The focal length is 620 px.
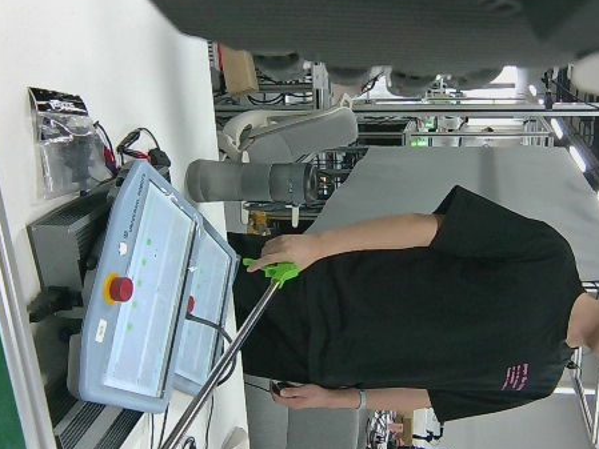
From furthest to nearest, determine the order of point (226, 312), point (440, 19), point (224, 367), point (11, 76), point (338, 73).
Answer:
point (226, 312)
point (224, 367)
point (11, 76)
point (338, 73)
point (440, 19)

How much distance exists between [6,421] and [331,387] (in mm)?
1135

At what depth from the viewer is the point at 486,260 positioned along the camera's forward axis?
4.244ft

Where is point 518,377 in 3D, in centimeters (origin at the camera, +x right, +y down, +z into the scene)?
(46.8, 32.9, 129.0)

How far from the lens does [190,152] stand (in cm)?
115.4

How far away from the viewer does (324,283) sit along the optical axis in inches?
53.05

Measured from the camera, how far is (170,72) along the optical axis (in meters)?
1.06

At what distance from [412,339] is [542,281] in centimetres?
29.7

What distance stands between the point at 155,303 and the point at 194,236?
0.15 metres

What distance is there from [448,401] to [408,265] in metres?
0.34

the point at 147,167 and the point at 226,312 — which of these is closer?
the point at 147,167

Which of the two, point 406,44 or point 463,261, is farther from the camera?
point 463,261

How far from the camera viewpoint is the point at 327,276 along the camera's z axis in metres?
1.35

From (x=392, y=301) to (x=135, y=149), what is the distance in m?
0.63

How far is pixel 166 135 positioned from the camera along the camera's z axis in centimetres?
106.2

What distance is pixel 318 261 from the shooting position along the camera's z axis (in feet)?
4.50

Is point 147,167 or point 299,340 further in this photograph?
point 299,340

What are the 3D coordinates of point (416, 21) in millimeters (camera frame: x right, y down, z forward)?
(18, -30, 91)

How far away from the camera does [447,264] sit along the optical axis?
1.30 metres

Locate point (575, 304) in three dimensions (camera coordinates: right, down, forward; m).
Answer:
(0.592, 0.172, 1.281)

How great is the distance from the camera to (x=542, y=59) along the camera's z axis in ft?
0.32

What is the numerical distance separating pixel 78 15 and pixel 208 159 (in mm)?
442

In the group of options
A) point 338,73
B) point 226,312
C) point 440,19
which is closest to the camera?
point 440,19
